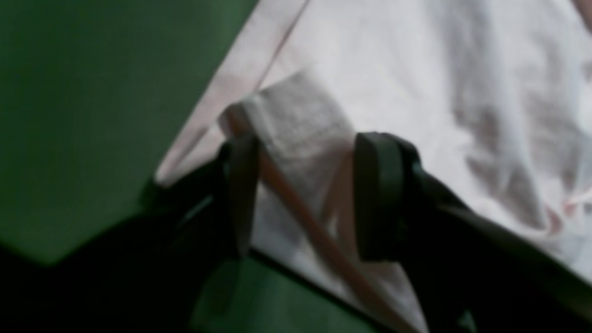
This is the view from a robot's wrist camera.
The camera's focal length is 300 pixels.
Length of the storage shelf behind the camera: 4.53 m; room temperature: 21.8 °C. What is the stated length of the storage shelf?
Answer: 4.53 m
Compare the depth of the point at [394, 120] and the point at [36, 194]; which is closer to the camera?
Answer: point at [36, 194]
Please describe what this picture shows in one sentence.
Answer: Two dark gripper fingers are positioned over a pale, wrinkled piece of fabric with a folded edge, which lies on a dark green surface.
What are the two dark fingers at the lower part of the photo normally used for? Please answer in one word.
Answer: Gripping
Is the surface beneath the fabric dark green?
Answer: Yes, it is dark green.
